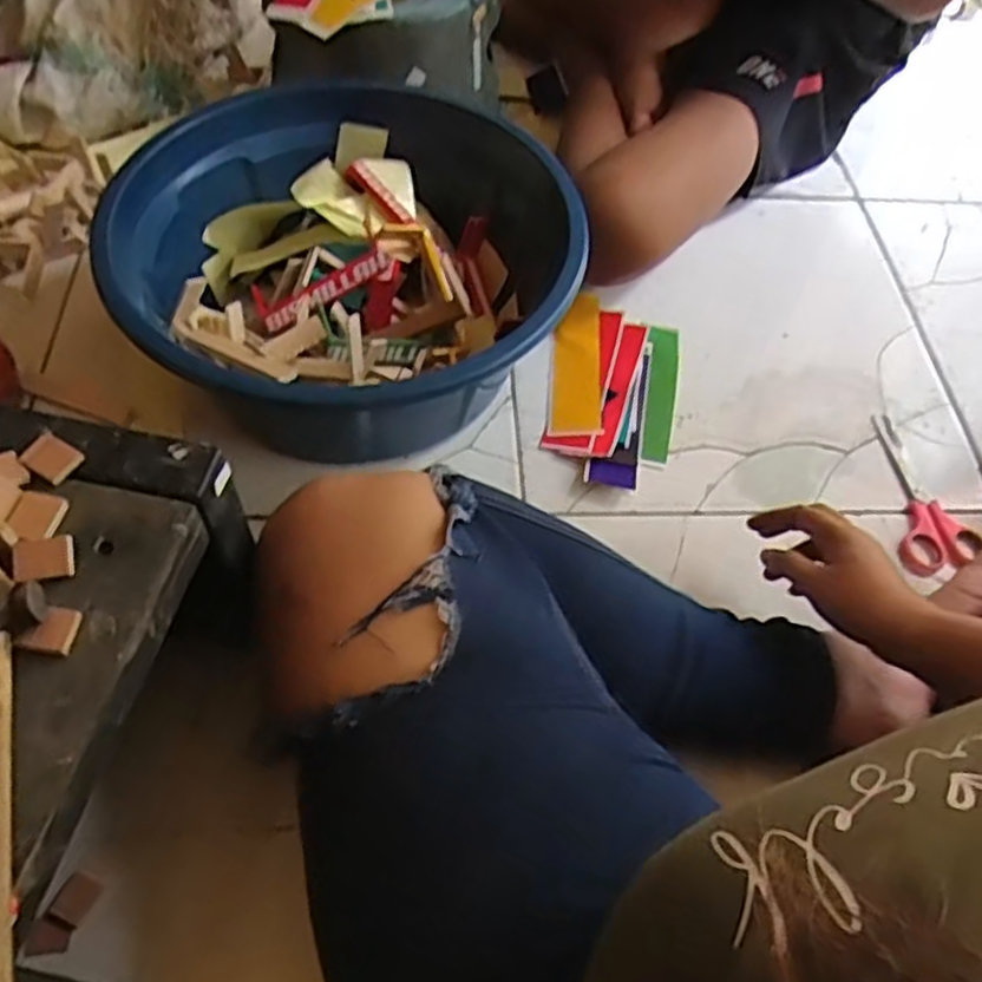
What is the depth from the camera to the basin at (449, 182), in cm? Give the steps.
Edge pixels: (88, 255), (589, 255)
True size across the view: about 39.9 cm
Size in the image = 589 - 88 = 501 px
Focal length: about 840 px
Depth = focal length * true size / size in the image = 840 * 39.9 / 501 = 66.9 cm
